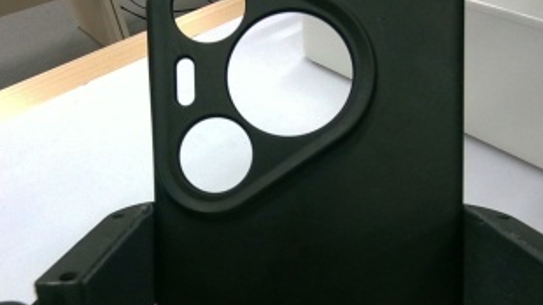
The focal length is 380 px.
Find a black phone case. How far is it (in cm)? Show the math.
Location: (307, 270)
Edge pixels: (156, 198), (461, 198)
Span in pixels = 461 - 156 = 305 px
Actual span ≈ 6.6 cm
Depth = focal length × actual span / span in pixels = 380 × 6.6 / 305 = 8.2 cm
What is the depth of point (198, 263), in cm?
8.3
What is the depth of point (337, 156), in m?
0.079
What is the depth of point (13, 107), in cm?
36.9
